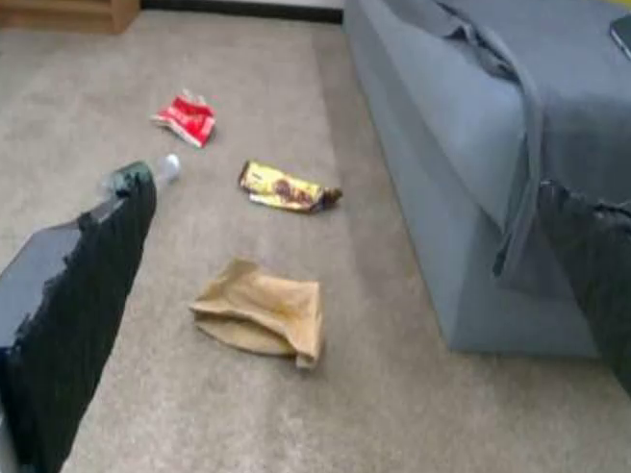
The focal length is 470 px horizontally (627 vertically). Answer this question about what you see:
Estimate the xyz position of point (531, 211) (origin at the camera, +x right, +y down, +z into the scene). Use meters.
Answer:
(0.229, -0.021, 0.496)

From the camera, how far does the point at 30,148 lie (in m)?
0.977

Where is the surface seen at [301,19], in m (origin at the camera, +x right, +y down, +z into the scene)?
(-0.057, -0.682, 1.913)

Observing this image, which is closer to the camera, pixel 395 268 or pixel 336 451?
pixel 336 451

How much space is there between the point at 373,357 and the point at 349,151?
1.707 ft

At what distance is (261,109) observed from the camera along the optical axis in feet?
4.025

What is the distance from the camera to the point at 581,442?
23.20 inches

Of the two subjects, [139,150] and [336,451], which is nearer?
[336,451]

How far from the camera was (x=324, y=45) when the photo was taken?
168.4cm

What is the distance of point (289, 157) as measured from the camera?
1.048 metres

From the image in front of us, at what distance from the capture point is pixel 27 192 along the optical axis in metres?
0.857

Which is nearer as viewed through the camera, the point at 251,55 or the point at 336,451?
the point at 336,451

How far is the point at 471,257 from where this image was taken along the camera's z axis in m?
0.606

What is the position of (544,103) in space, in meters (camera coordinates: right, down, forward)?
(0.238, -0.104, 0.479)

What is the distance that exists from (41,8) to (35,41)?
0.416ft

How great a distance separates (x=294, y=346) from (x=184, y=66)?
1022mm

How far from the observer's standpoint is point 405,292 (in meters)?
0.761

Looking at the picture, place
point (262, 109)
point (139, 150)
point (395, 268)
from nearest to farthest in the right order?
point (395, 268) < point (139, 150) < point (262, 109)

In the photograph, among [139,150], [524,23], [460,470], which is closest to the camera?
[460,470]

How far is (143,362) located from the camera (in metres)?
0.611

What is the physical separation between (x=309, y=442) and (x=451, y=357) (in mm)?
236

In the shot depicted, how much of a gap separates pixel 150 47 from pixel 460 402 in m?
1.323

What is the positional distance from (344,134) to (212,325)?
62.3 cm
